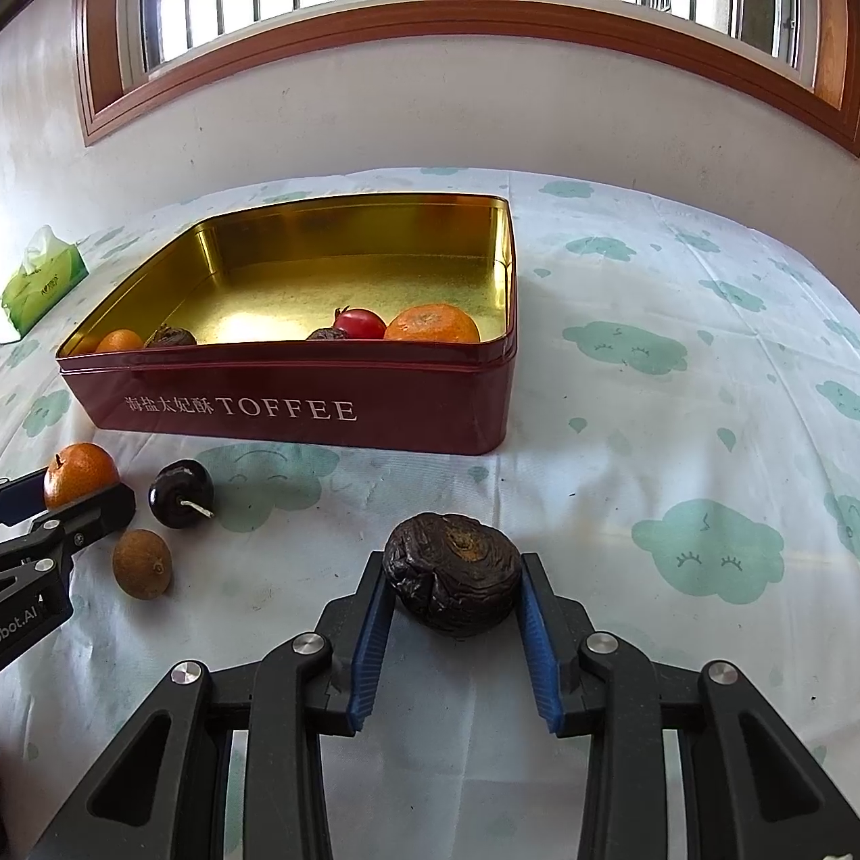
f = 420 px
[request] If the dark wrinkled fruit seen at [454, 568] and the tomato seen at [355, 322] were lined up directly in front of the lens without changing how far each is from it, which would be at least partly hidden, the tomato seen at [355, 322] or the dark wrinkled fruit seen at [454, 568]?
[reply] the tomato
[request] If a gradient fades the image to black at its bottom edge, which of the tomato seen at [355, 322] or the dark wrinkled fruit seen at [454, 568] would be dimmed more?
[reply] the dark wrinkled fruit
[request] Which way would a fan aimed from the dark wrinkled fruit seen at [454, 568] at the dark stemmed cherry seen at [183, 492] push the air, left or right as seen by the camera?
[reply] left
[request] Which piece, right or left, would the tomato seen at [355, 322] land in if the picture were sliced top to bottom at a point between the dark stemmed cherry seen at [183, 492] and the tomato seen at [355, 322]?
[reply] right
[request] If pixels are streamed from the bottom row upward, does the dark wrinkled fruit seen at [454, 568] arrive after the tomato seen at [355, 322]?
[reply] no
